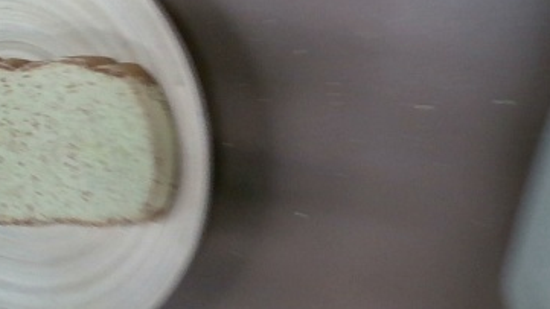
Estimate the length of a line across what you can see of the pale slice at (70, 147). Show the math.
Real size ≈ 11.0 cm
Endpoints: (70, 222), (72, 58)
Size in pixels = √((72 - 70)² + (222 - 58)²) = 164 px
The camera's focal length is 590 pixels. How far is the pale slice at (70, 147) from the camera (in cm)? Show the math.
Depth = focal length × real size / size in pixels = 590 × 11.0 / 164 = 39.6 cm
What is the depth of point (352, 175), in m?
0.383
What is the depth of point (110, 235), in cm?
40.5
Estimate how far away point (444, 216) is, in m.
0.378
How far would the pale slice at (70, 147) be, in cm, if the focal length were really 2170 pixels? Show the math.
Depth = focal length × real size / size in pixels = 2170 × 11.0 / 164 = 145.5 cm
